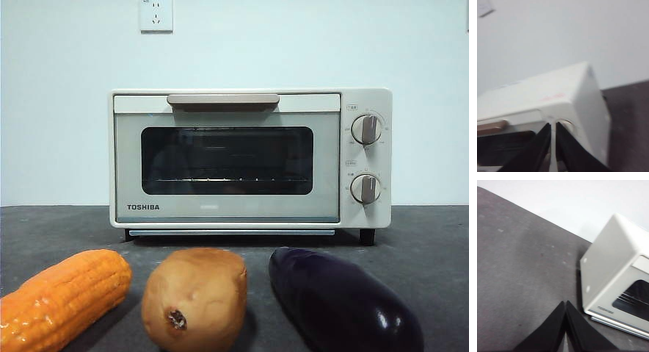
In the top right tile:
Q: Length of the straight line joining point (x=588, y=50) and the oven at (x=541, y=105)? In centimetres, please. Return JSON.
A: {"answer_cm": 46.2}
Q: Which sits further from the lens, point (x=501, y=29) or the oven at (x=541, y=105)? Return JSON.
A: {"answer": "point (x=501, y=29)"}
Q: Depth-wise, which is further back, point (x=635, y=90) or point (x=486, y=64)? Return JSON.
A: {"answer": "point (x=486, y=64)"}
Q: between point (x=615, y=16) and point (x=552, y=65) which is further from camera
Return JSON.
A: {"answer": "point (x=552, y=65)"}
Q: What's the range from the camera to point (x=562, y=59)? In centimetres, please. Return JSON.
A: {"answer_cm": 76.4}
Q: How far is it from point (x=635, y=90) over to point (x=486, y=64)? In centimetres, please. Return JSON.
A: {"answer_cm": 65.7}
